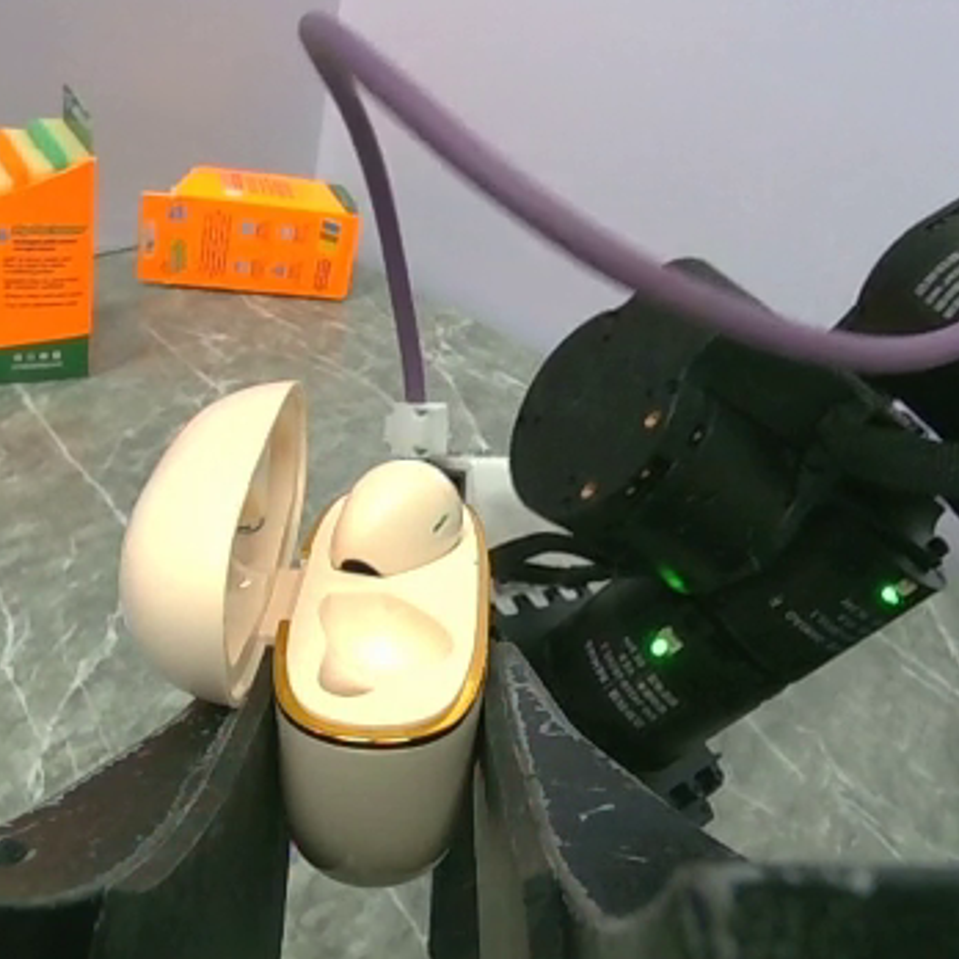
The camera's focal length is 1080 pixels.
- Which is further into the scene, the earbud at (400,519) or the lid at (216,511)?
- The earbud, I'd say.
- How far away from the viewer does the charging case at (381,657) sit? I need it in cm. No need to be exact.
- Close to 12 cm.
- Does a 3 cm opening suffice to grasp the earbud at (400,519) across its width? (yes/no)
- Yes.
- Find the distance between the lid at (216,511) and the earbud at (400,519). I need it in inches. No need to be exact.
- Roughly 1 in.
